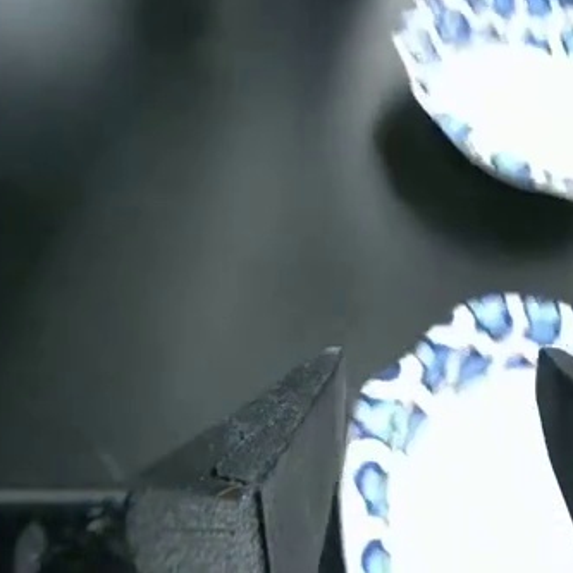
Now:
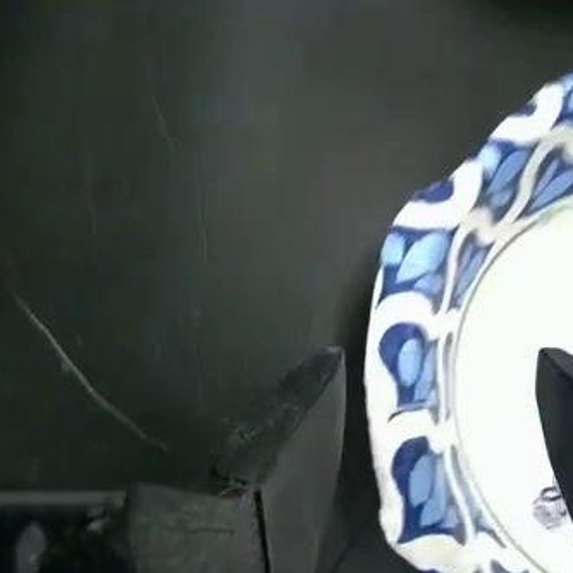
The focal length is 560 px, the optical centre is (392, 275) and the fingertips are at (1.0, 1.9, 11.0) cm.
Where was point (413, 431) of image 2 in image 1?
[374, 532]
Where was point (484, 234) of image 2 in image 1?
[422, 404]
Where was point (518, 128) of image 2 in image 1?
[443, 333]
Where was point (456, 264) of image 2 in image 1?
[403, 421]
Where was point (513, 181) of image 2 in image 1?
[442, 367]
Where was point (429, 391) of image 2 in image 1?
[383, 507]
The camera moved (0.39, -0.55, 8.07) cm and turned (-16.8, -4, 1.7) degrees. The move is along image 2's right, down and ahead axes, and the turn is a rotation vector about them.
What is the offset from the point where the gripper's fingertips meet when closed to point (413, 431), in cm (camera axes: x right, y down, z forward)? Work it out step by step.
In image 1: (374, 532)
Lens distortion: small
Without the rotation = (374, 532) rotated by (16.8, 4, -1.7) degrees = (418, 352)
Parallax in y = 352 - 431 = -79 px
Pixels from centre = 352 - 275 = 77 px
Depth = (focal length · move down - pixels from centre · move ahead) / parallax = (560 · (-0.55) - 77 · 8.07) / (-79) = (-308 - 621.39) / (-79) = -929.39 / (-79) = 11.8 cm
Right of the camera = (x - centre x) · depth / focal length = (413 - 392) · 11.8 / 560 = 0.4 cm
Down from the camera = (y - centre y) · depth / focal length = (431 - 275) · 11.8 / 560 = 3.3 cm
Offset = (right, down, depth) - fingertips = (0.4, 3.3, 11.8) - (1.0, 1.9, 11.0) = (-0.6, 1.4, 0.8) cm
Would the fingertips close on that exact spot? maybe
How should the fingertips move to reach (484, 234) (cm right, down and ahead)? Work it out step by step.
In image 1: (422, 404)
Lens distortion: small
Without the rotation = (422, 404) rotated by (16.8, 4, -1.7) degrees = (462, 236)
Parallax in x = 462 - 484 = -22 px
Pixels from centre = 462 - 392 = 70 px
Depth = (focal length · move right - pixels from centre · move ahead) / parallax = (560 · 0.39 - 70 · 8.07) / (-22) = (218.4 - 564.9) / (-22) = -346.5 / (-22) = 15.8 cm
Right of the camera = (x - centre x) · depth / focal length = (484 - 392) · 15.8 / 560 = 2.6 cm
Down from the camera = (y - centre y) · depth / focal length = (234 - 275) · 15.8 / 560 = -1.2 cm
Offset = (right, down, depth) - fingertips = (2.6, -1.2, 15.8) - (1.0, 1.9, 11.0) = (1.6, -3.1, 4.8) cm
Would the fingertips close on that exact spot? no
